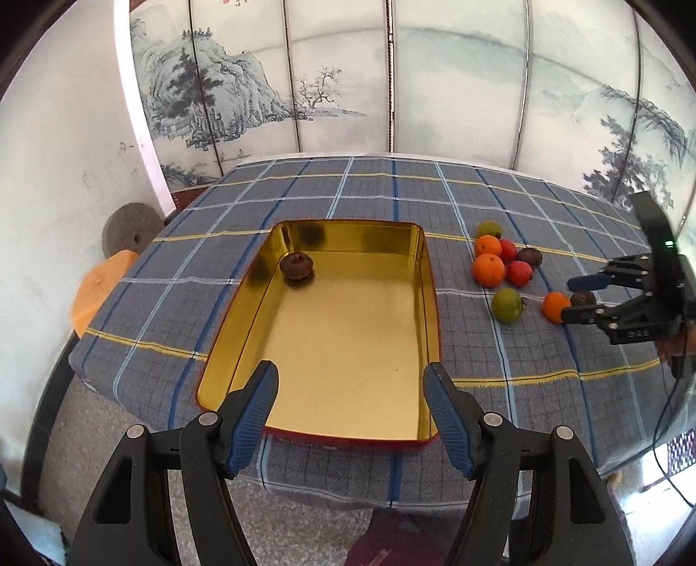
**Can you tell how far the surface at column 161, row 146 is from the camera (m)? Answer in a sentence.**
The depth is 1.139 metres.

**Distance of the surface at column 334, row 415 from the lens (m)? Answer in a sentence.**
It's about 0.202 metres away.

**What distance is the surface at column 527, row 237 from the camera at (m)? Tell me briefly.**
Around 0.354 metres.

